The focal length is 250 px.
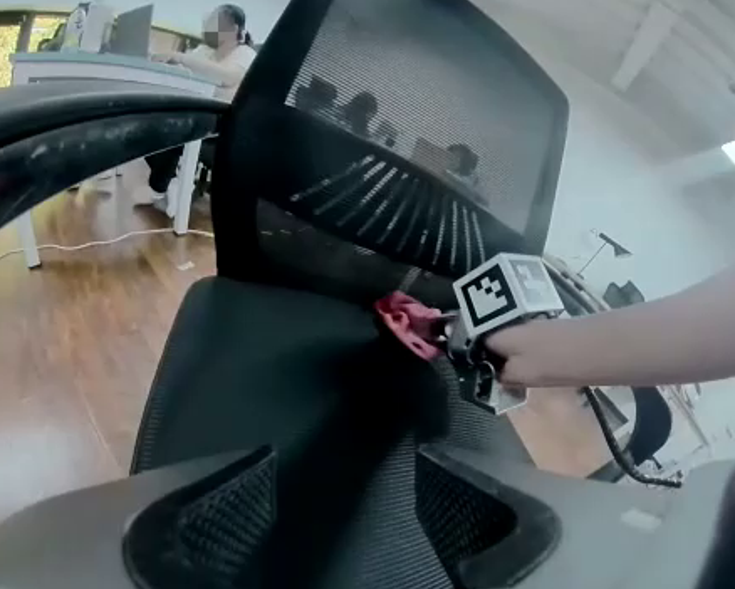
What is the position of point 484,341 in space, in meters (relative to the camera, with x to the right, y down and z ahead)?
(0.126, 0.048, 0.260)

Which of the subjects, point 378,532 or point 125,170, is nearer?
point 378,532

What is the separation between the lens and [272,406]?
0.200 metres

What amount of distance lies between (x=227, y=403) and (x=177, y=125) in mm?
207

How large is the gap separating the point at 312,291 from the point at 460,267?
221mm

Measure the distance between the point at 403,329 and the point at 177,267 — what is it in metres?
0.982

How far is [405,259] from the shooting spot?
0.353 m

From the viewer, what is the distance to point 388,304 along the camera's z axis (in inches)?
14.81

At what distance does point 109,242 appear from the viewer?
0.780 m

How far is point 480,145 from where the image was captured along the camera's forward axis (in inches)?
12.74

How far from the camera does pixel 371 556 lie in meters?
0.133

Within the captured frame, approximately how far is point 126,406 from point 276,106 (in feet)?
2.240

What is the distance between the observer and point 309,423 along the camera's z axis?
0.205 meters

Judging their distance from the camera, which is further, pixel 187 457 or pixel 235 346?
pixel 235 346

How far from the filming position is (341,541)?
13.5 cm

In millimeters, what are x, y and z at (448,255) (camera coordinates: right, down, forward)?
(116, -56, 361)

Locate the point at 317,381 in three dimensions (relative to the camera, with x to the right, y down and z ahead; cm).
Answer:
(-5.0, 9.0, 24.7)

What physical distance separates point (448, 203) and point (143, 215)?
1.494 metres

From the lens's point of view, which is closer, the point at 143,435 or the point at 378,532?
the point at 143,435

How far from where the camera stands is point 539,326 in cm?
21.9

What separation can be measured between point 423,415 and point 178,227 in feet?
4.370

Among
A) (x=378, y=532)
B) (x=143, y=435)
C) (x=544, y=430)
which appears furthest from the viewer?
(x=544, y=430)

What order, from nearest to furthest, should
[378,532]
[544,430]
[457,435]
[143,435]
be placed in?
[143,435], [378,532], [457,435], [544,430]
